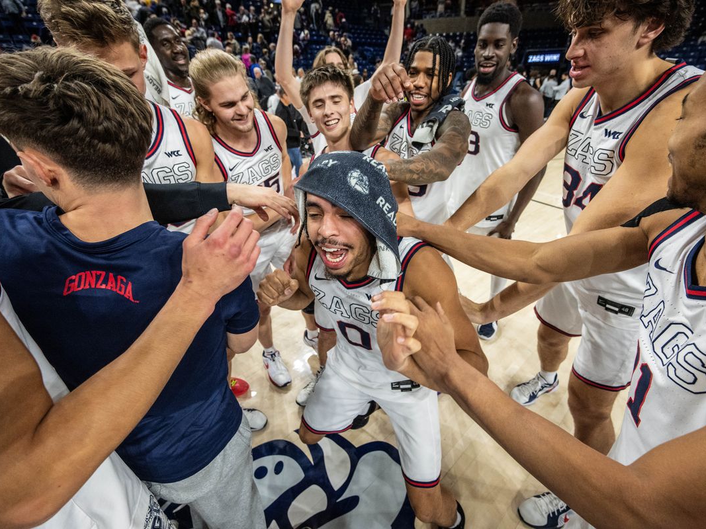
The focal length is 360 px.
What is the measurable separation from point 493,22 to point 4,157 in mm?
4225

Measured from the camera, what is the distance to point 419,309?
136cm

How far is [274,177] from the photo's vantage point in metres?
3.28

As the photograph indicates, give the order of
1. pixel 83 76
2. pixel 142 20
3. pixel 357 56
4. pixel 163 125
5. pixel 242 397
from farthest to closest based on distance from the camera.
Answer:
1. pixel 357 56
2. pixel 142 20
3. pixel 242 397
4. pixel 163 125
5. pixel 83 76

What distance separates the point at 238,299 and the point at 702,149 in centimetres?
164

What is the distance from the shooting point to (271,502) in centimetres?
237

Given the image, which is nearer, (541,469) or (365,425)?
(541,469)

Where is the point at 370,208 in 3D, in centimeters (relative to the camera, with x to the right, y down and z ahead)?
(8, -25, 160)

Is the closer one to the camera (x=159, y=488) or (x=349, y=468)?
(x=159, y=488)

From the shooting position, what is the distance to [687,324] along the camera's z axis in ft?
3.62

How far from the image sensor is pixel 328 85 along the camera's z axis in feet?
9.30

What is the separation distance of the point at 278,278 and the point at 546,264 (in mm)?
1306

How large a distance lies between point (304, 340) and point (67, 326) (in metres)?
2.62

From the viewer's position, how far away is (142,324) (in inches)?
48.2

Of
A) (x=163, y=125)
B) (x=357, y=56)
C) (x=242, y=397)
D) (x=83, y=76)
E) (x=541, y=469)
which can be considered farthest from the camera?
(x=357, y=56)

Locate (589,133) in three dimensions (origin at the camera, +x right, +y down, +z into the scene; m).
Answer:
(1.42, -0.78, 2.10)

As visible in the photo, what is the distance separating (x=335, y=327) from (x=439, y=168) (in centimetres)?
117

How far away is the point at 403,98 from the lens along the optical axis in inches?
119

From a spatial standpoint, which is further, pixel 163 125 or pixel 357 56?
pixel 357 56

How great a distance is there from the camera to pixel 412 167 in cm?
207

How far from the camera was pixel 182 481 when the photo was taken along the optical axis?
1.52m

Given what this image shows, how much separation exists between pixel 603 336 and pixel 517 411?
146 centimetres

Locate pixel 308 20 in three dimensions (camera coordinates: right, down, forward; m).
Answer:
(-2.10, -11.52, 16.96)
